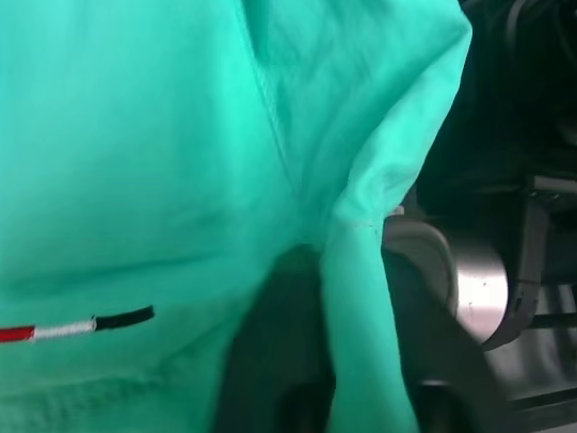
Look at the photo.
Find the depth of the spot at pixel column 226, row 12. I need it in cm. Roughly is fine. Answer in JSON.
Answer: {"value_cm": 10}
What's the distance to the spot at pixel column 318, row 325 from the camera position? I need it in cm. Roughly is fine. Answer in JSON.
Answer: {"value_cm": 6}
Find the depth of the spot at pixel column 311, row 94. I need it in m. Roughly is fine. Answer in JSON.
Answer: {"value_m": 0.10}
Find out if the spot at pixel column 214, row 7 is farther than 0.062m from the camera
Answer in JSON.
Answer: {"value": true}
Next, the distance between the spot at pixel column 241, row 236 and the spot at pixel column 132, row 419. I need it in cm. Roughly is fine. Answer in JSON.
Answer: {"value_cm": 4}
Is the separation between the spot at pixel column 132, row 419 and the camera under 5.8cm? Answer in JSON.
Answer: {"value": false}
